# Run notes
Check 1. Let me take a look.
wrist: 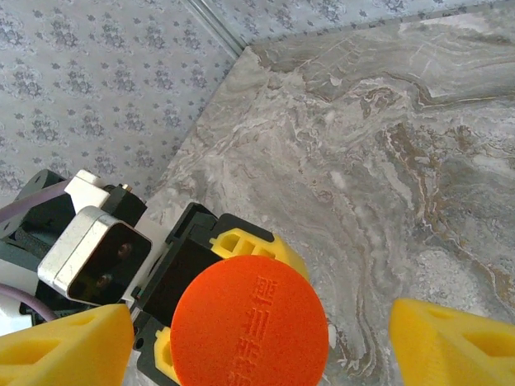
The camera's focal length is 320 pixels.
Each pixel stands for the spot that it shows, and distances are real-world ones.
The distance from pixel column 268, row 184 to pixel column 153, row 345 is 32.3 cm.
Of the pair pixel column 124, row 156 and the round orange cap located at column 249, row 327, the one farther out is pixel column 124, row 156.
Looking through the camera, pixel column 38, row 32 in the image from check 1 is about 58.0 cm away.
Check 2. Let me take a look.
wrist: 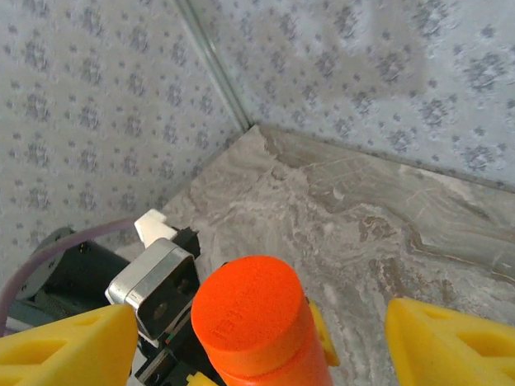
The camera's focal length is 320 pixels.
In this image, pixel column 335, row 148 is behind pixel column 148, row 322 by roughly 46.7 cm.
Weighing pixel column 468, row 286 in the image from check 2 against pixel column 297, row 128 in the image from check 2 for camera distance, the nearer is pixel column 468, row 286 in the image from check 2.
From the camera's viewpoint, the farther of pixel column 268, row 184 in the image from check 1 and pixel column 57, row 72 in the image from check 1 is pixel column 57, row 72 in the image from check 1.
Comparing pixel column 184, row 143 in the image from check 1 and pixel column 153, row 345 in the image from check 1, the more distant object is pixel column 184, row 143 in the image from check 1.
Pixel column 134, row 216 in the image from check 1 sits 18.3 cm from the camera.
